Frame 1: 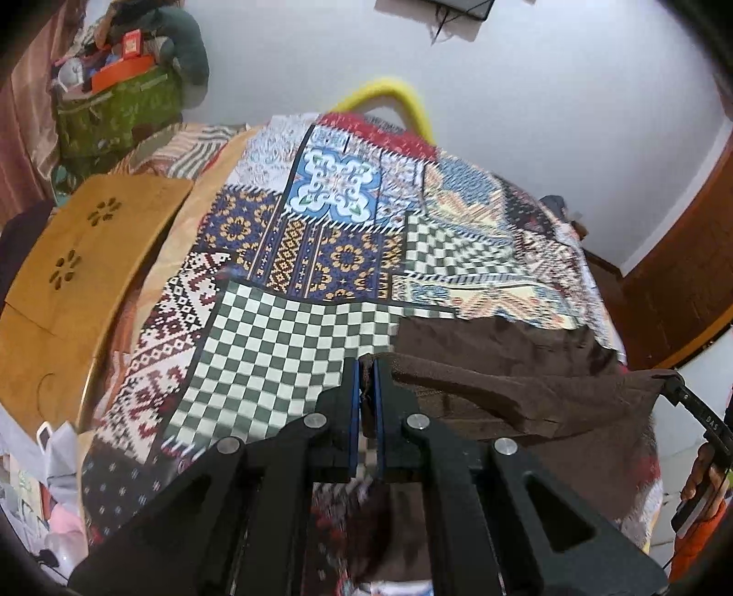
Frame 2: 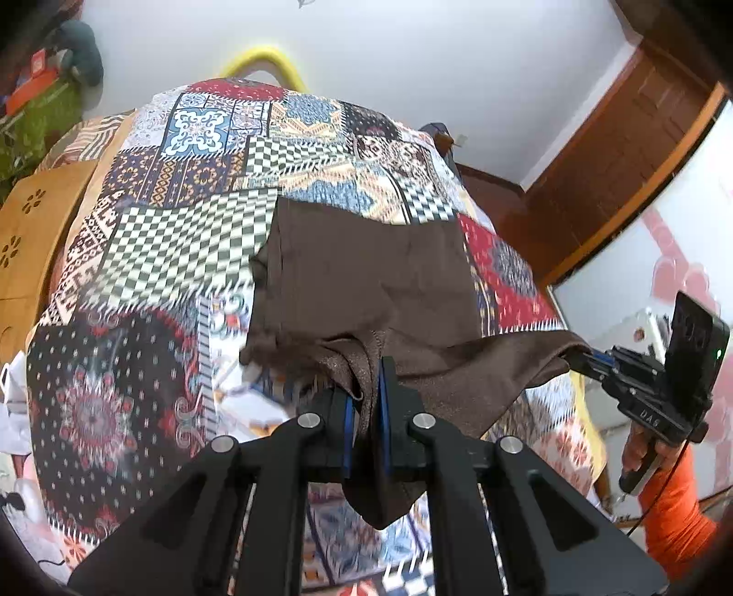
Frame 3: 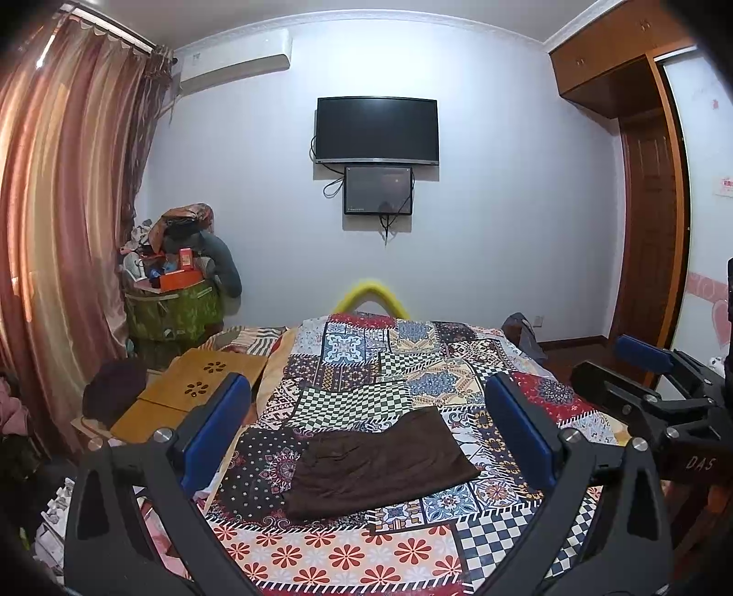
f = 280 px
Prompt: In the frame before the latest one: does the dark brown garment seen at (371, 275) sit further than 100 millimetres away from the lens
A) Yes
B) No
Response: A) Yes

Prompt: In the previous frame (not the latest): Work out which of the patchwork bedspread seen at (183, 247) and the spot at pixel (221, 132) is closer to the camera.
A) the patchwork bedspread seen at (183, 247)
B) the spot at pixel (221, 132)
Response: A) the patchwork bedspread seen at (183, 247)

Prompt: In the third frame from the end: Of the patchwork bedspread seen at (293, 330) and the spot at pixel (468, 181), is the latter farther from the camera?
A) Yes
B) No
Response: A) Yes

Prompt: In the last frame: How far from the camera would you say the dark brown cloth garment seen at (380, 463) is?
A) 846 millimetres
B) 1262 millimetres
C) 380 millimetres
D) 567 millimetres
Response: C) 380 millimetres

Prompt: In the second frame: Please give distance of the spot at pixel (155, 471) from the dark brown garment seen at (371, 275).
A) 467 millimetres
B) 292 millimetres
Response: B) 292 millimetres

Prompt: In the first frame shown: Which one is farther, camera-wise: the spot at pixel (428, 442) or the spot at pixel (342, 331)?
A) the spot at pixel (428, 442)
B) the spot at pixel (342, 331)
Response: B) the spot at pixel (342, 331)

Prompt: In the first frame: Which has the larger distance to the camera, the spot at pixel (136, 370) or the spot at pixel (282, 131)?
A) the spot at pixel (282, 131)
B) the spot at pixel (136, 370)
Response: A) the spot at pixel (282, 131)

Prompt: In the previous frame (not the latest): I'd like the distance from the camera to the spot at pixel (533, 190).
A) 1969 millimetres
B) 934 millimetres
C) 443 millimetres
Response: A) 1969 millimetres

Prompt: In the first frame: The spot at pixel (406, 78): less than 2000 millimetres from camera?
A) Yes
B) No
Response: A) Yes

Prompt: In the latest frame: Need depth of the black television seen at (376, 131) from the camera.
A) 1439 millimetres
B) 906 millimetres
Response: A) 1439 millimetres

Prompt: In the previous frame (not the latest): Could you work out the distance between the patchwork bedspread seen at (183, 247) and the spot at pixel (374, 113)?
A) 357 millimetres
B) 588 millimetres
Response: B) 588 millimetres

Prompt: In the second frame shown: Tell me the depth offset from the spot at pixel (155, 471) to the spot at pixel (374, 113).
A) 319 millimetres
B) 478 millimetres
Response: B) 478 millimetres

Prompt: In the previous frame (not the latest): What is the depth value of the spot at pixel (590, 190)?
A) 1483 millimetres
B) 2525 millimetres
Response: A) 1483 millimetres

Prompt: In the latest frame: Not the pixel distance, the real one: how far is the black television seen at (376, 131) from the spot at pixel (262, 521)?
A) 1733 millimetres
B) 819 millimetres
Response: A) 1733 millimetres

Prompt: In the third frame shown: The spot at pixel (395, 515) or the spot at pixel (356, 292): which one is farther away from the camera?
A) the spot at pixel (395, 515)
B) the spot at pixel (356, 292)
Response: B) the spot at pixel (356, 292)

